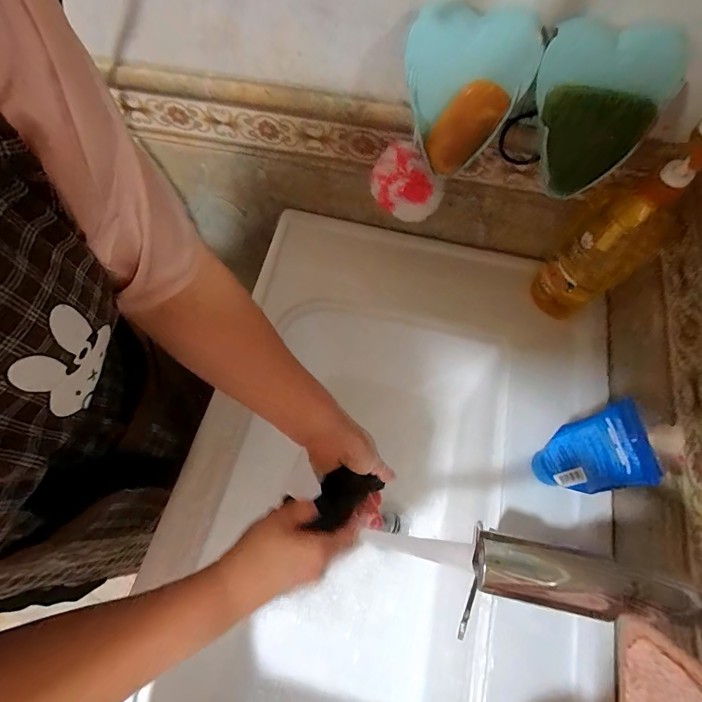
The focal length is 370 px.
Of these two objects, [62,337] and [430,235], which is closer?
[62,337]

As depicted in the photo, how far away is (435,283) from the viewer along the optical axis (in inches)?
22.55

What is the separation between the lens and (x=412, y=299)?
0.59 meters

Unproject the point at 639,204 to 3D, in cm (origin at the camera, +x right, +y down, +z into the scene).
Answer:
(27.0, -13.7, 34.9)

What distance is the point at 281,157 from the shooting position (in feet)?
1.64

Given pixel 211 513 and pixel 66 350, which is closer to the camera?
pixel 66 350

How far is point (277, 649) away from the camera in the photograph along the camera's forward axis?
47.4 cm

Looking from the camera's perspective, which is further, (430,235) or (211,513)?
(430,235)

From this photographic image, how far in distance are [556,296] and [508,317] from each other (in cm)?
7.5

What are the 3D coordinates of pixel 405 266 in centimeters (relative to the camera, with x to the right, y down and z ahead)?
(8.3, -12.9, 57.1)

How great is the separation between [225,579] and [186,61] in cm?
51.1

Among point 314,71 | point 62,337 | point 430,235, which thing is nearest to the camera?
point 62,337

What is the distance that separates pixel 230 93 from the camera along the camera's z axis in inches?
17.06

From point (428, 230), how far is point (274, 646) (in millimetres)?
596

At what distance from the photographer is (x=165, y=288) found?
0.29 meters

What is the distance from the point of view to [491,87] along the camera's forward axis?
311 mm

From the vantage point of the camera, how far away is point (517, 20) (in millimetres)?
286

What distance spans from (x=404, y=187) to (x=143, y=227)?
0.870 ft

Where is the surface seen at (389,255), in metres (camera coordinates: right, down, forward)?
(0.059, -0.146, 0.570)

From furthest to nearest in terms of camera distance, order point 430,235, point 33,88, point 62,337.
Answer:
1. point 430,235
2. point 62,337
3. point 33,88

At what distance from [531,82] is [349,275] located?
1.088 ft

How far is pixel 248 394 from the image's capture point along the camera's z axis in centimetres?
36.1

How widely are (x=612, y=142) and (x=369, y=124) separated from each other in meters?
0.24
